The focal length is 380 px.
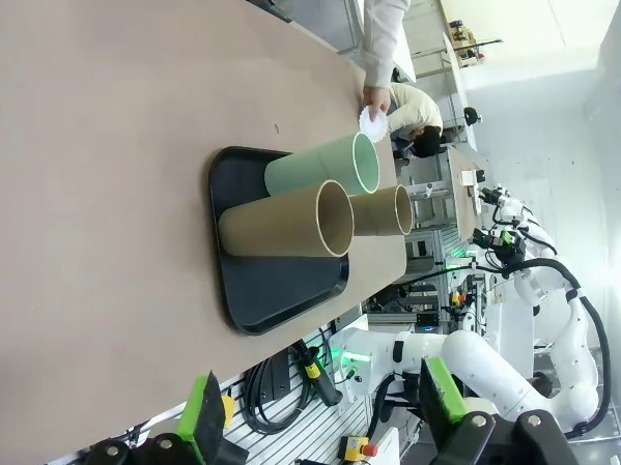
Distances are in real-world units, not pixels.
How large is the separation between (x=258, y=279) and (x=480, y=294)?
2.911 meters

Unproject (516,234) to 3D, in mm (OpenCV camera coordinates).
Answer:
(573, 6, 937)

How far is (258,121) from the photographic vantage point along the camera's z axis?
573 mm

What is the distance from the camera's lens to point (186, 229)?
0.437 metres

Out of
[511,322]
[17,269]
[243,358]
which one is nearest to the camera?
[17,269]

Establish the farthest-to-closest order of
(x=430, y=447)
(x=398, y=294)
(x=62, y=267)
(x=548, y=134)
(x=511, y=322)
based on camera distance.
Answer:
1. (x=548, y=134)
2. (x=430, y=447)
3. (x=398, y=294)
4. (x=511, y=322)
5. (x=62, y=267)

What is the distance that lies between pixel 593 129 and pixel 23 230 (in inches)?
201.11

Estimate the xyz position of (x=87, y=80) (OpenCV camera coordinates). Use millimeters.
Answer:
(-237, -162, 327)

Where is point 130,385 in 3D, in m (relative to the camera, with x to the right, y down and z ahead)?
(-0.191, 0.163, 0.344)

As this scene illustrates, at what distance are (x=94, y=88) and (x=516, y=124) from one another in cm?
553.4

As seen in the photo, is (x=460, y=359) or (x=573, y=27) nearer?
(x=460, y=359)

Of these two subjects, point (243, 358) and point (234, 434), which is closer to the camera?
point (243, 358)

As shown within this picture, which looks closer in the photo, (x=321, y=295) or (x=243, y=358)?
(x=243, y=358)

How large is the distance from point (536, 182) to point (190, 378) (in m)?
5.416

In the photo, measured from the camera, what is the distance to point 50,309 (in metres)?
0.284

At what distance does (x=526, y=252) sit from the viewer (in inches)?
36.93

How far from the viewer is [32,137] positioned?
0.278m

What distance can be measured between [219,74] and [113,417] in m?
0.466

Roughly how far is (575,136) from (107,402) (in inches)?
219.56

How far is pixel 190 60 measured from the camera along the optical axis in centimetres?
45.5

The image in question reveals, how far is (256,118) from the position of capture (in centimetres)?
56.7

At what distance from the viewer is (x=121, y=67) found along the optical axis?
365mm

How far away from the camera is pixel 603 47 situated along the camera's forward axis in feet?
7.856
